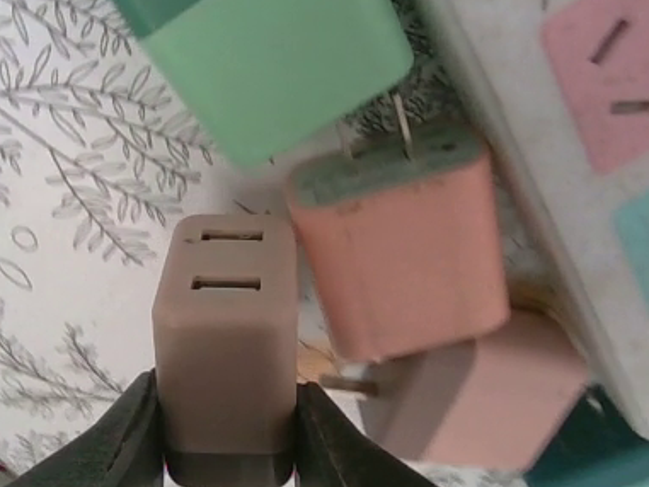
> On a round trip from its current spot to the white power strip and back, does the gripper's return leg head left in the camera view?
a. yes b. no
a.
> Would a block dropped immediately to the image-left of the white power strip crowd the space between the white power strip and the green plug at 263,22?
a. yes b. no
a.
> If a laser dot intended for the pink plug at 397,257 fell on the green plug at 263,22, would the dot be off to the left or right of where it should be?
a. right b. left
b.
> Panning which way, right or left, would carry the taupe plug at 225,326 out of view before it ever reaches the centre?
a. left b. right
b.
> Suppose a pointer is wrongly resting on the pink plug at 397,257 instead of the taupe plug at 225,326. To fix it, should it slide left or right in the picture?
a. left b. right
a.
